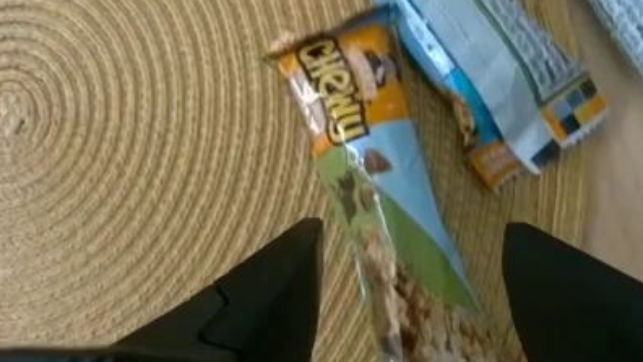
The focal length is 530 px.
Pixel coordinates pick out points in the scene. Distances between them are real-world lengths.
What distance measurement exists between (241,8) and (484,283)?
0.120 meters

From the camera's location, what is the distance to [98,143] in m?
0.187

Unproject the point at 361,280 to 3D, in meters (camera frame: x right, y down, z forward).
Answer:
(0.011, 0.027, 0.147)

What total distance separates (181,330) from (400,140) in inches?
3.61

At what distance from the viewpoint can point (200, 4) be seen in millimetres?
184

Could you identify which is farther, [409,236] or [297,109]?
[297,109]

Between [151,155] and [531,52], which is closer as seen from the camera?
[531,52]

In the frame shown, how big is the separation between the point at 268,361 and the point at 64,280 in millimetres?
136

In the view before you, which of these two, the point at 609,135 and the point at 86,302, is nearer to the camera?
the point at 609,135

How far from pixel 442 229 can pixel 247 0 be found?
102 millimetres

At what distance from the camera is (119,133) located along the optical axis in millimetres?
185

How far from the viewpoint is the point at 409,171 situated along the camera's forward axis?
14.3 cm

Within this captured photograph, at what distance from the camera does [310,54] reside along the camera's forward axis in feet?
0.493

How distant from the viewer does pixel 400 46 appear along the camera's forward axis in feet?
0.504

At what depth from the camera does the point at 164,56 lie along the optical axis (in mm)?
185

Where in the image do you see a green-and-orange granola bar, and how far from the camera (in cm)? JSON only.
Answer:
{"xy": [397, 237], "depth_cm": 13.9}

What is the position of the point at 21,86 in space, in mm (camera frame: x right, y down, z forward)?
(-105, -34, 195)

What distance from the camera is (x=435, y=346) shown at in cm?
13.8
